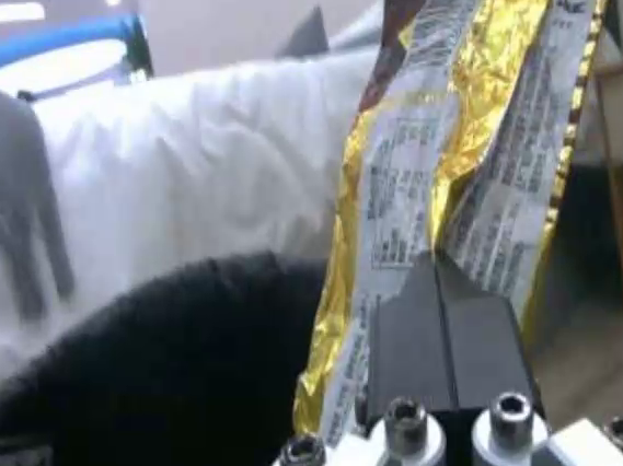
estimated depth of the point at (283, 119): 79.5 centimetres
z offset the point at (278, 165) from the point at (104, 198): 11.8 centimetres
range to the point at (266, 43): 308.9 centimetres
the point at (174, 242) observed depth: 69.3 centimetres
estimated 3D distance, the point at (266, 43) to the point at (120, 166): 252.6 centimetres
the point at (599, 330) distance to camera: 114.2 centimetres
